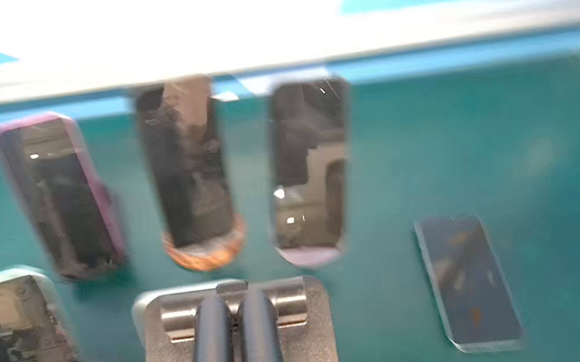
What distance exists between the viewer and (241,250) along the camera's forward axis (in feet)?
1.445

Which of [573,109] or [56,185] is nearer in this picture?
[56,185]

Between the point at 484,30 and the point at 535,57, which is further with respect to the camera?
the point at 535,57

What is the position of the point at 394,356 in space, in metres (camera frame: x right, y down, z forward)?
(0.101, 0.158, 0.362)

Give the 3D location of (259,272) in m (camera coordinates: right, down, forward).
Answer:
(-0.035, 0.095, 0.422)

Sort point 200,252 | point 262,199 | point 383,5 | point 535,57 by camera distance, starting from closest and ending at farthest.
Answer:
point 200,252 → point 262,199 → point 383,5 → point 535,57

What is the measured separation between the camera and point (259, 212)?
18.80 inches

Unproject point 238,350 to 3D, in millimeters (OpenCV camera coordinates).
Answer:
(-17, 52, 121)

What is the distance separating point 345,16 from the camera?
0.595 meters

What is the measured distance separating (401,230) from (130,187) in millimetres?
337

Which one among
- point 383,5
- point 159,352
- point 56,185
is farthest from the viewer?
point 383,5

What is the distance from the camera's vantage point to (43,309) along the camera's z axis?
0.769ft

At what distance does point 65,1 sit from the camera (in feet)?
1.684

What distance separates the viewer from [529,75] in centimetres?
65.8

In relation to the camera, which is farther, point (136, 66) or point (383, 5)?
point (383, 5)

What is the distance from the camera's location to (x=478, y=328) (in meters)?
0.380

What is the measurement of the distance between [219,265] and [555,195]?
0.404 meters

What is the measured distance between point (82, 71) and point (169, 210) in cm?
26.1

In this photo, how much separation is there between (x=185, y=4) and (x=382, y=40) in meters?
0.256

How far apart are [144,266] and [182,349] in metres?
0.327

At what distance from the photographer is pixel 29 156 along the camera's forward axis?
0.348 m

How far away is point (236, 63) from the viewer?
1.840ft

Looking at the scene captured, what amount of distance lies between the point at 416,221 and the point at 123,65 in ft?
1.335
